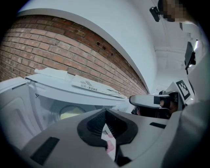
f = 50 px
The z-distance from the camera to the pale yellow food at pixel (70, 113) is 7.9 inches.
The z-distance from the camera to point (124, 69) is 27.5 inches.
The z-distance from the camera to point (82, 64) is 15.9 inches.
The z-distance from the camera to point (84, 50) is 14.7 inches.
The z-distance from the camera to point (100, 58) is 18.6 inches.
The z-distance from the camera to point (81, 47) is 13.9 inches.
